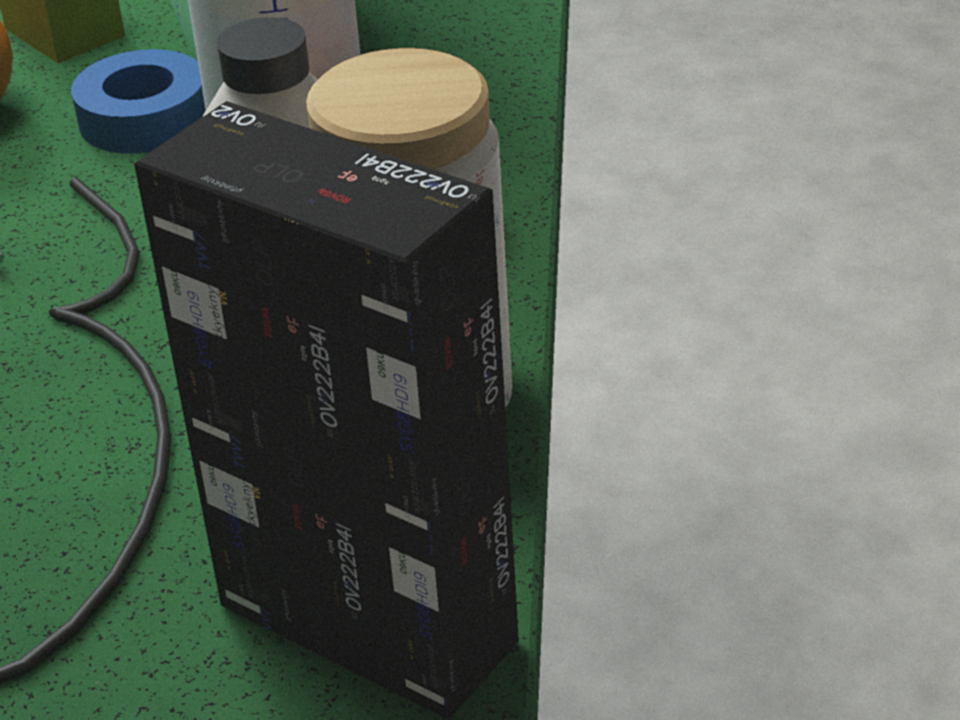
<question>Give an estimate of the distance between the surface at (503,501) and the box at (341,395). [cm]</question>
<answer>About 6.8 centimeters.</answer>
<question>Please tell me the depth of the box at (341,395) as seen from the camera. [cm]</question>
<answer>About 49.9 centimeters.</answer>
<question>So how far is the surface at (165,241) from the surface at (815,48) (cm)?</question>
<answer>About 191.3 centimeters.</answer>
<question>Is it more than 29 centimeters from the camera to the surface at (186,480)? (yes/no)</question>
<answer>Yes.</answer>
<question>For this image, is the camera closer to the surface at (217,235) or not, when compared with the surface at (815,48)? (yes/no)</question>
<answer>Yes.</answer>
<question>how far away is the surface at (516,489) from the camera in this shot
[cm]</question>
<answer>About 63.6 centimeters.</answer>
